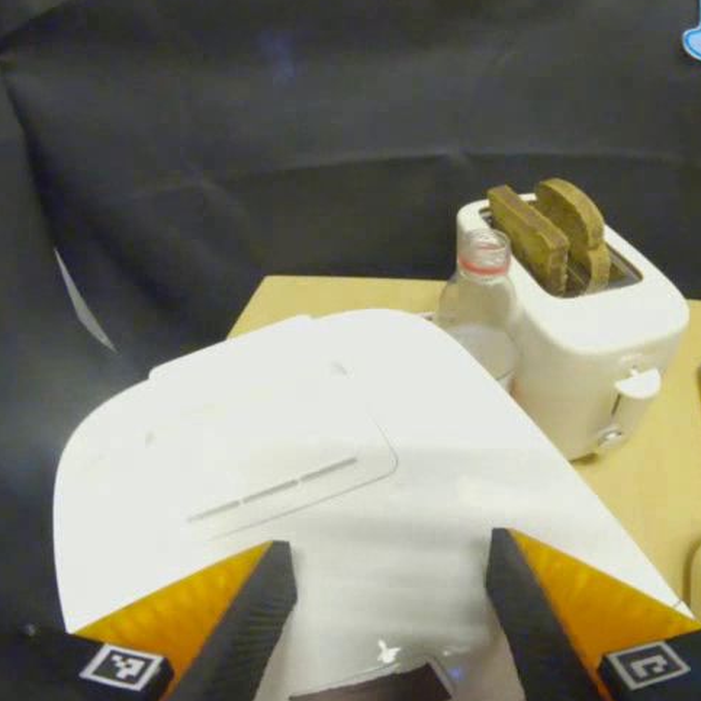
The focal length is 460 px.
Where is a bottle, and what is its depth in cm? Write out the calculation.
Location: (476, 295)
Opposite edges: (435, 313), (512, 309)
Size in pixels = sqrt((512 - 435)^2 + (313 - 309)^2) = 77 px
Physical size: about 6.7 cm
Depth = focal length * physical size / size in pixels = 460 * 6.7 / 77 = 40.0 cm
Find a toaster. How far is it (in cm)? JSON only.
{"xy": [598, 338], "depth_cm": 33.2}
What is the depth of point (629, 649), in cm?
7.1
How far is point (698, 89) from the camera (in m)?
0.416
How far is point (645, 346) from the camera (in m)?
0.328
